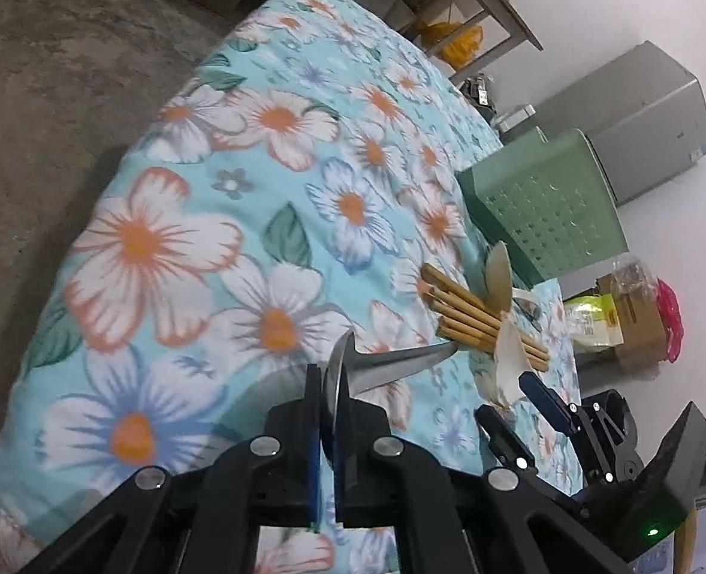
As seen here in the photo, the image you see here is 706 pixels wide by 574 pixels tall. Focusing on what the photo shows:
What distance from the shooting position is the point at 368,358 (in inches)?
6.17

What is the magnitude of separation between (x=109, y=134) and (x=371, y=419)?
80.3 cm

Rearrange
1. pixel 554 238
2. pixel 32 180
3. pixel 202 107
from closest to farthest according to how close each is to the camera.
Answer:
pixel 202 107
pixel 554 238
pixel 32 180

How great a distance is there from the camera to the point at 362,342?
171 mm

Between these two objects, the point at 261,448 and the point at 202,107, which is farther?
the point at 202,107

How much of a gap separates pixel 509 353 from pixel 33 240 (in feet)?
2.25

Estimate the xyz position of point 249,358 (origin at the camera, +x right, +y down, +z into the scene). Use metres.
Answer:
(-0.037, 0.026, 0.128)

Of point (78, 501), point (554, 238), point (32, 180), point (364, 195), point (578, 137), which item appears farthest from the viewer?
point (32, 180)

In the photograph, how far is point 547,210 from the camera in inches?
12.86

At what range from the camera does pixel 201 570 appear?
0.139ft

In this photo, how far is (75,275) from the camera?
0.330ft

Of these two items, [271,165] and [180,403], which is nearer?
[180,403]

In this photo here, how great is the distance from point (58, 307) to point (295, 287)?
0.311 feet

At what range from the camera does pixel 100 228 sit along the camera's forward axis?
0.11 m

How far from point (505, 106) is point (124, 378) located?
270.9 centimetres

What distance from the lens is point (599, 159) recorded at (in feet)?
5.72

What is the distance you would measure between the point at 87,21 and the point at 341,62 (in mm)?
933

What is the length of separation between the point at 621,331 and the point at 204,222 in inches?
73.10

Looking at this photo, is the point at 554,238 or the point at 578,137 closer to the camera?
the point at 578,137

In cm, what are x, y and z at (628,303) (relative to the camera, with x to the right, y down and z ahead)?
(138.4, 8.1, 146.4)

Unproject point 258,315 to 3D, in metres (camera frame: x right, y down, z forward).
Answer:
(-0.036, 0.011, 0.137)

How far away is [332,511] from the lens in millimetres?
130

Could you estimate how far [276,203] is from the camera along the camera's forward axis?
160mm
